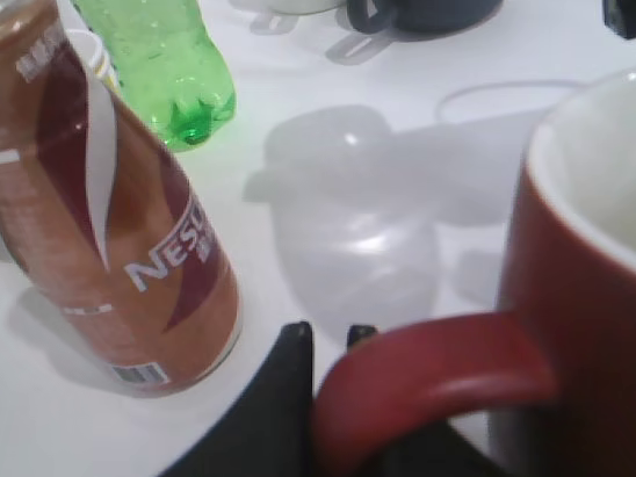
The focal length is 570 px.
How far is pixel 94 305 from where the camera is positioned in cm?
17.0

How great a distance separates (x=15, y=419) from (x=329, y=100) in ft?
0.708

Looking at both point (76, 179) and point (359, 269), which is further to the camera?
point (359, 269)

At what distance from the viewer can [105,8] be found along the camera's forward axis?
26.7 centimetres

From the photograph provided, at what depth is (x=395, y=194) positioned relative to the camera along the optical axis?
25.5 cm

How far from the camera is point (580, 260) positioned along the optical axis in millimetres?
69

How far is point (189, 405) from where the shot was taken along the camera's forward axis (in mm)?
203

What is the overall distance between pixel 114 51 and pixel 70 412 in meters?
0.173

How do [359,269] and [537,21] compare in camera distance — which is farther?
[537,21]

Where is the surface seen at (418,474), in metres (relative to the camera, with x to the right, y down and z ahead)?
(0.012, 0.028, 0.069)

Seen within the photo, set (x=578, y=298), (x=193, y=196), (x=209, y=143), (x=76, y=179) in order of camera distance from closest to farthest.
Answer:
(x=578, y=298)
(x=76, y=179)
(x=193, y=196)
(x=209, y=143)

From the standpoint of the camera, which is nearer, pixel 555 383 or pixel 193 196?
pixel 555 383

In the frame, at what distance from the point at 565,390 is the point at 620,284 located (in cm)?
1.8

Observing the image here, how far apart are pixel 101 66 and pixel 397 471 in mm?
214

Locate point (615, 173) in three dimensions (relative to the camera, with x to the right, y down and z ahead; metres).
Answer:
(0.053, -0.012, 0.101)

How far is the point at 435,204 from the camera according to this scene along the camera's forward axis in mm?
245

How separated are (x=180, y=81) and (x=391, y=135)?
0.117 metres

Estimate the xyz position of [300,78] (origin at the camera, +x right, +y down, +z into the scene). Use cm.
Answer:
(-1.1, -9.9, 34.8)

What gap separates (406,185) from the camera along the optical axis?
0.846ft

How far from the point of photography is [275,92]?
34.2 centimetres

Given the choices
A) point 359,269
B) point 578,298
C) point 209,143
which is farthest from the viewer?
point 209,143

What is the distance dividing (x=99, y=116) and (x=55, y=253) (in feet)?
0.130

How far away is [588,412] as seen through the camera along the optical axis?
73mm
